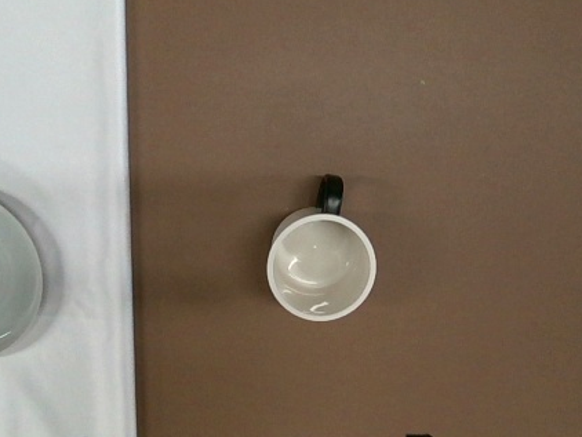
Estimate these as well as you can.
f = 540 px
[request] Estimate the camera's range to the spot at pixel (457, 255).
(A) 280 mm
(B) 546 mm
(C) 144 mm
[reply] (B) 546 mm
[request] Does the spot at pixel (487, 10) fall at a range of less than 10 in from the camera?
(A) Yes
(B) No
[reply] (B) No
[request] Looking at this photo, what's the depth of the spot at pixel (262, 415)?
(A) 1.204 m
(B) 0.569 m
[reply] (B) 0.569 m
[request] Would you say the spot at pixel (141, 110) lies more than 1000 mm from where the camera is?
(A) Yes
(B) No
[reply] (B) No
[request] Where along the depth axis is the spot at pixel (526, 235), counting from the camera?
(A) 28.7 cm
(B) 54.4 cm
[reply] (B) 54.4 cm
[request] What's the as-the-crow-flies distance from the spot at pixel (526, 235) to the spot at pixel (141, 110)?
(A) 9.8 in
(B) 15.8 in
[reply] (B) 15.8 in
